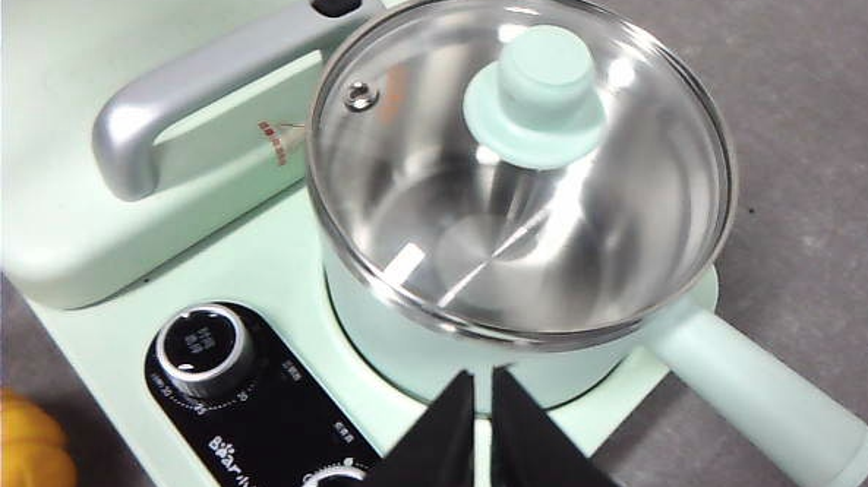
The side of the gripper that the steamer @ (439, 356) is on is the left.
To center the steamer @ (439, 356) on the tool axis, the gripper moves 0.015 metres to the left and 0.050 metres down.
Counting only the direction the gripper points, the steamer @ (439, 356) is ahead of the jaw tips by 0.093 metres.
